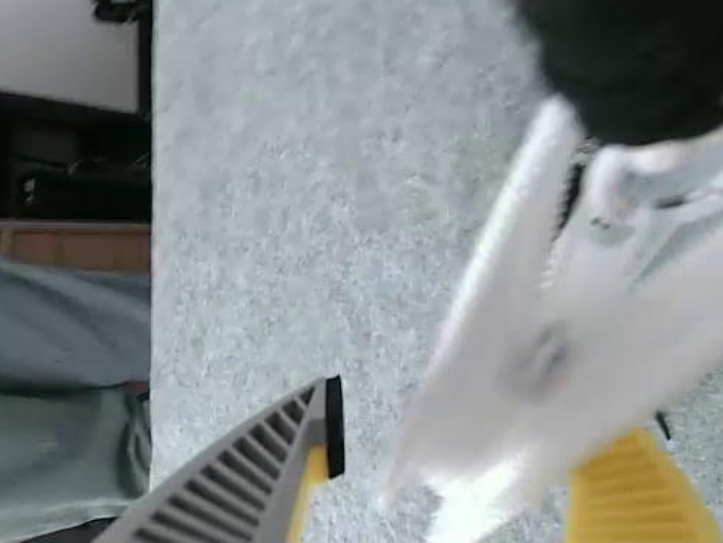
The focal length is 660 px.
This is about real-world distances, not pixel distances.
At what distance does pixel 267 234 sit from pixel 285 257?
2.2 cm

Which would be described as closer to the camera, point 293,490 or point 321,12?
point 293,490

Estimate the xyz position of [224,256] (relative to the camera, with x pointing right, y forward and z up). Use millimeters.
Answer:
(-95, 456, 10)

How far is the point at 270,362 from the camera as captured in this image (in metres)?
0.42

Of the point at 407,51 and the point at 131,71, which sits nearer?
the point at 407,51

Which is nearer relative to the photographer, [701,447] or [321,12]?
[701,447]

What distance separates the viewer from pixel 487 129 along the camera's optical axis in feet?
1.02

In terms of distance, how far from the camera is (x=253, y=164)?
0.43m

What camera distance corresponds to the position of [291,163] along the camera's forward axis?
1.330ft

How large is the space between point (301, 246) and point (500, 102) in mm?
152

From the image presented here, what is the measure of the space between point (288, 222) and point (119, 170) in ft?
3.97

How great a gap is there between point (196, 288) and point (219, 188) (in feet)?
0.25

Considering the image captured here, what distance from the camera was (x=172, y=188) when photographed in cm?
50.0

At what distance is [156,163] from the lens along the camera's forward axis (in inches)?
20.24

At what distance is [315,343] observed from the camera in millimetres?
395

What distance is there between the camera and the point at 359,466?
14.65 inches

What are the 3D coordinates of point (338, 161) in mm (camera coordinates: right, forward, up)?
(-13, 377, 62)

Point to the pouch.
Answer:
[598, 285]
